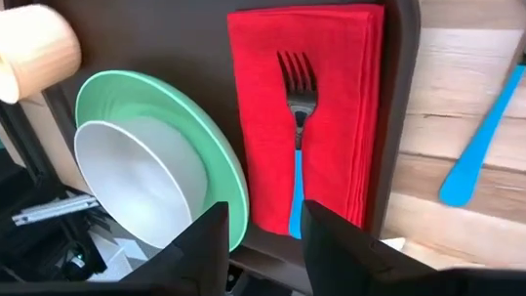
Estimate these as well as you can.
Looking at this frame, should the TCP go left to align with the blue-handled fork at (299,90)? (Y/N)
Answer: N
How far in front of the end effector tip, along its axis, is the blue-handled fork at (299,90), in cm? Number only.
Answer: 15.8
